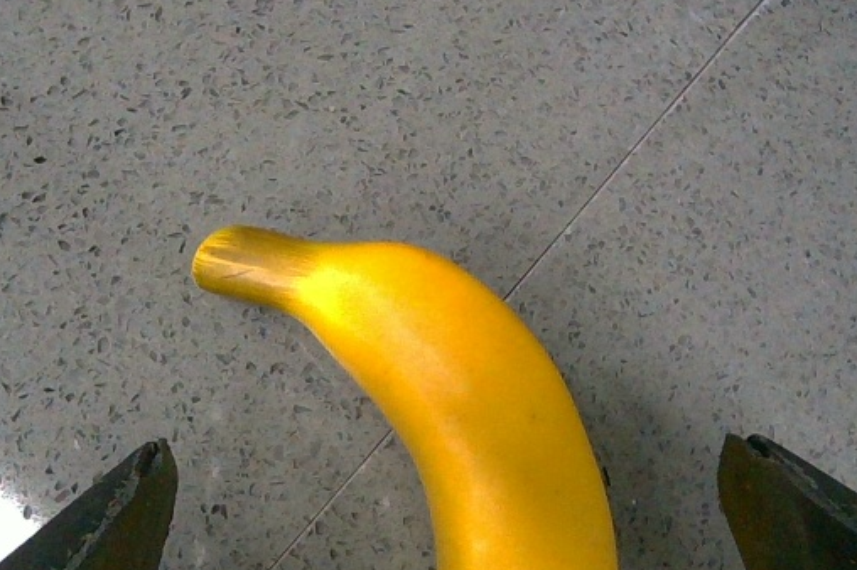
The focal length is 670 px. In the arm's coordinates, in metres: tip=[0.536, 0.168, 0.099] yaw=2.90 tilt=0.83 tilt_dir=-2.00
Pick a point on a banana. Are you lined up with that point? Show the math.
Banana: at (478, 403)
Spot straight below the gripper: (352, 470)
Offset right in the image: about 0.019 m
Offset up in the image: about 0.012 m
Image right, in the arm's axes = (cos(yaw), sin(yaw)) = (cos(2.90), sin(2.90)) = (-0.971, 0.239)
Image up, in the arm's axes = (-sin(yaw), cos(yaw)) = (-0.239, -0.971)
Move = offset right * image right + offset up * image up = 0.019 * (-0.971, 0.239) + 0.012 * (-0.239, -0.971) = (-0.021, -0.007) m
Goal = tip + move = (0.536, 0.168) + (-0.021, -0.007) = (0.515, 0.161) m
Length of the move = sqrt((-0.021)^2 + (-0.007)^2) = 0.022 m
Lined up (within 0.02 m)? 0.022 >= 0.02, so no
